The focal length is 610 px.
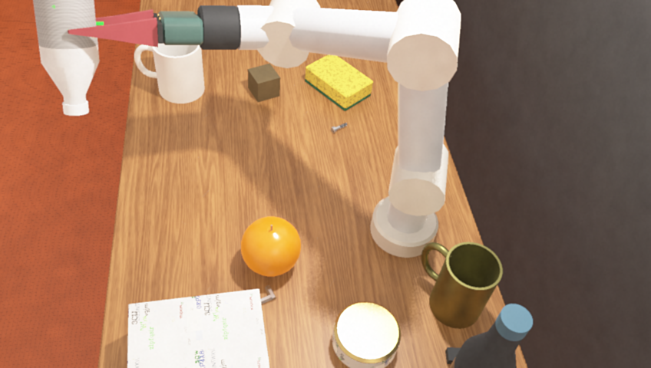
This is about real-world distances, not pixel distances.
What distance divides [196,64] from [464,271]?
0.547m

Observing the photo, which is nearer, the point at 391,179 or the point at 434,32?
the point at 434,32

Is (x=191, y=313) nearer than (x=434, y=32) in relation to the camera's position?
No

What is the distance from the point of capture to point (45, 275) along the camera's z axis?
1.834m

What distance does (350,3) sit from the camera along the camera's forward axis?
1299 millimetres

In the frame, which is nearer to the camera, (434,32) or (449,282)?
(434,32)

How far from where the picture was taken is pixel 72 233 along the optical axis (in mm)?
1940

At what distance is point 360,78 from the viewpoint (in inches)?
42.60

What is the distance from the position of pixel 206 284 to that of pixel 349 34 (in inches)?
15.07

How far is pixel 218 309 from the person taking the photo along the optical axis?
28.75 inches

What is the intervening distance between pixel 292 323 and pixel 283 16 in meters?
0.398

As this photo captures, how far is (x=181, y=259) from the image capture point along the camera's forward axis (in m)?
0.846

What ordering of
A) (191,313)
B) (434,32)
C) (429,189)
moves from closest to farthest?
(434,32) < (191,313) < (429,189)

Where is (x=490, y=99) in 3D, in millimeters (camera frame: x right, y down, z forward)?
(348, -178, 1276)

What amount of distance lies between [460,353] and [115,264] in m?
0.476

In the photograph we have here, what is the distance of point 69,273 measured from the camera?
1846mm

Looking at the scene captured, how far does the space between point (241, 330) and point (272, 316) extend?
9.0 centimetres

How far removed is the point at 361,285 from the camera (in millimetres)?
843

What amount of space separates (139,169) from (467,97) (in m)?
0.790

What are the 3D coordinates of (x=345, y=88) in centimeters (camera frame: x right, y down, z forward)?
(3.4, -16.7, 106.1)

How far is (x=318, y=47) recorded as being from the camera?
2.472ft

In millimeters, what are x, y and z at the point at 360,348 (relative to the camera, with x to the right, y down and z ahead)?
(43, 202, 744)

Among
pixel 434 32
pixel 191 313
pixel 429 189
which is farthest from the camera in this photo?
pixel 429 189
